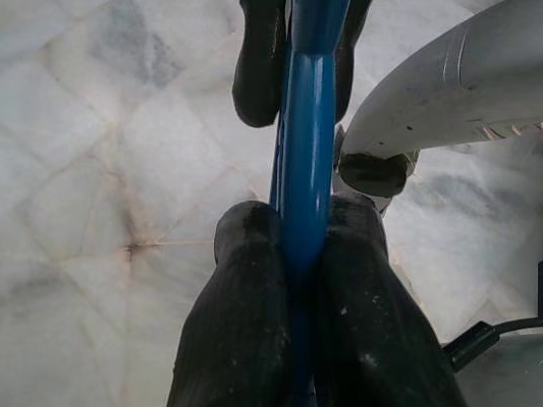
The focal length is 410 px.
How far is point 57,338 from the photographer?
72.5cm

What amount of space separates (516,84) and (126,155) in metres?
0.71

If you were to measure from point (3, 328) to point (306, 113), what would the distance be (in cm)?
84.6

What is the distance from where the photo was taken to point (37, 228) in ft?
2.52

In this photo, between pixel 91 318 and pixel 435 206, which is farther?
pixel 435 206

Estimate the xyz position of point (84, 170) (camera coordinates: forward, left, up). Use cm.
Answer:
(80.7, 37.8, 6.7)

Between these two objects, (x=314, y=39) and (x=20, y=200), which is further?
(x=20, y=200)

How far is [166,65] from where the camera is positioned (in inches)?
34.62

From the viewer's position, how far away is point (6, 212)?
77.4cm

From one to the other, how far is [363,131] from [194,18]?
0.66m

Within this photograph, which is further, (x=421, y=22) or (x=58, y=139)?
(x=421, y=22)

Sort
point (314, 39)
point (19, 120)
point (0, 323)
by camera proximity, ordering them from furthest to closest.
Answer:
point (19, 120)
point (0, 323)
point (314, 39)

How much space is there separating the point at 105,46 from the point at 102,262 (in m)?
0.47

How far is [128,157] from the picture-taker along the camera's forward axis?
0.82 m

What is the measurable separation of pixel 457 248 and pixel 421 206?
11.6 cm

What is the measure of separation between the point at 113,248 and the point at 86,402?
0.907 feet

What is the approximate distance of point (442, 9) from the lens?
0.99 metres

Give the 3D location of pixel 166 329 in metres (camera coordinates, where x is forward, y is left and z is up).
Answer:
(0.751, 0.196, -0.235)

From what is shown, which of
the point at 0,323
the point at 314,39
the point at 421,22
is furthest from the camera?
the point at 421,22

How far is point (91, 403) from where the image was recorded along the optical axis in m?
0.71

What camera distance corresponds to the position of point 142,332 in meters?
0.74

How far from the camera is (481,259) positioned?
0.86 meters

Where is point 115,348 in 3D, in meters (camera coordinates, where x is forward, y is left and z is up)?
(0.732, 0.286, -0.266)
